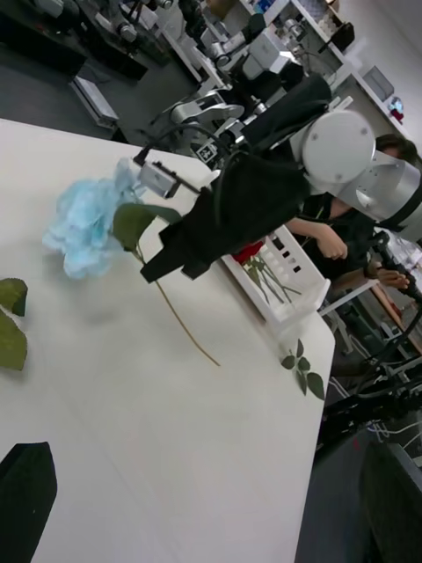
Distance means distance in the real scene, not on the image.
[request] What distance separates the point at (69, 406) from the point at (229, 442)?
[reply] about 233 millimeters
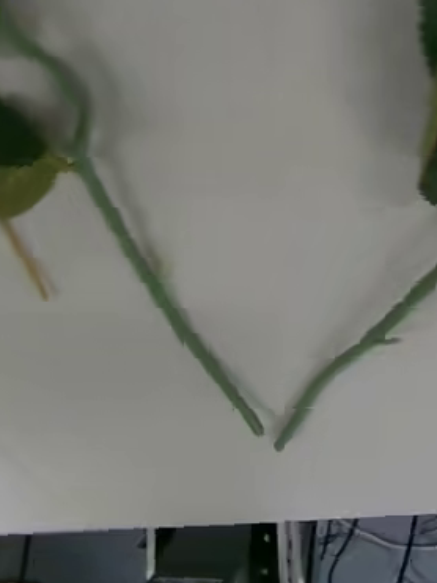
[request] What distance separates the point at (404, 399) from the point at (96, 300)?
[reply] about 148 millimeters
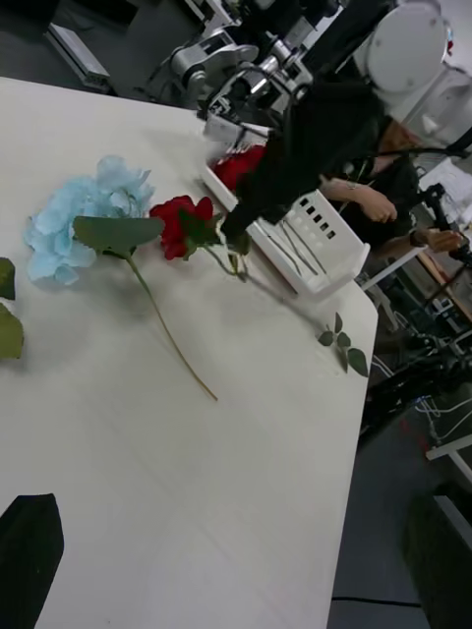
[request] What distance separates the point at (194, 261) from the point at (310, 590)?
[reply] about 428 millimeters
